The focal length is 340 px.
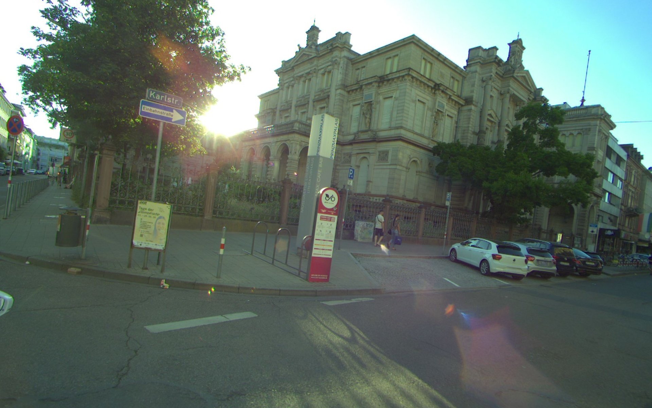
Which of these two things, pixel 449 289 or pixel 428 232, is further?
pixel 428 232

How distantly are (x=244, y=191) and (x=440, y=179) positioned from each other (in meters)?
18.7

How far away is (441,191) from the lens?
1310 inches

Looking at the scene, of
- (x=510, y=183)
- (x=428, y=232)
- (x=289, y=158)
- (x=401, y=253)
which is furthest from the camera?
(x=289, y=158)

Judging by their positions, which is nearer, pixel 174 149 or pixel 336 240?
pixel 336 240

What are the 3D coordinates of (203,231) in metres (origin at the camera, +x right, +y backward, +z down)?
(-4.71, -12.70, 0.66)

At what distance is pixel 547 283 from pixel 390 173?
16.1 metres

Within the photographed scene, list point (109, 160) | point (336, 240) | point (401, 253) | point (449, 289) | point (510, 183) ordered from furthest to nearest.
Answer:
point (510, 183), point (401, 253), point (109, 160), point (449, 289), point (336, 240)

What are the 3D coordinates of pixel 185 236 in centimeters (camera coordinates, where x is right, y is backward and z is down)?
(-479, -1127, 76)

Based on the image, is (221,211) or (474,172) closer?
(221,211)

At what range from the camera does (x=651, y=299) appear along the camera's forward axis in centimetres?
1365

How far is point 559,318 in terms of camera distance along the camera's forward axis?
301 inches

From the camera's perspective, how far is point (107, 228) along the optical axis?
420 inches

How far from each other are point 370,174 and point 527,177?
1230 cm

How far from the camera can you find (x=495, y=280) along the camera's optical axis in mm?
13309

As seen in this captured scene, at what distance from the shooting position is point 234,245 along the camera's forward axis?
11037mm

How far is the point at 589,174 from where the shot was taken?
2629cm

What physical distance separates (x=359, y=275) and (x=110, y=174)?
27.8 feet

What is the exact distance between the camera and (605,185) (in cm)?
4710

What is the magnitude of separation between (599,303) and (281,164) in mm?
28590

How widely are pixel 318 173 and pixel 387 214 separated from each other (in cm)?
994

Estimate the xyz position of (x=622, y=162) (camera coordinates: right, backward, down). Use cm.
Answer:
(4788, -5433, -791)

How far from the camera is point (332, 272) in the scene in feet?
24.8
